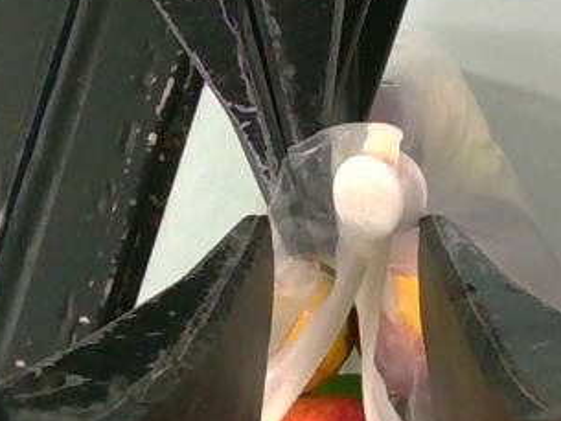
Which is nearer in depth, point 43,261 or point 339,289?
Point 339,289, I think.
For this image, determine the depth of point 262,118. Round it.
That's 14cm.
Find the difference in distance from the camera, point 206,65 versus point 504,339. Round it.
About 5cm further away.
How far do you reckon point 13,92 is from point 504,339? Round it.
They're about 36cm apart.
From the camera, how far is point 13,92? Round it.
40cm.
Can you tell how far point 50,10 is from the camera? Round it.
Maybe 40cm.
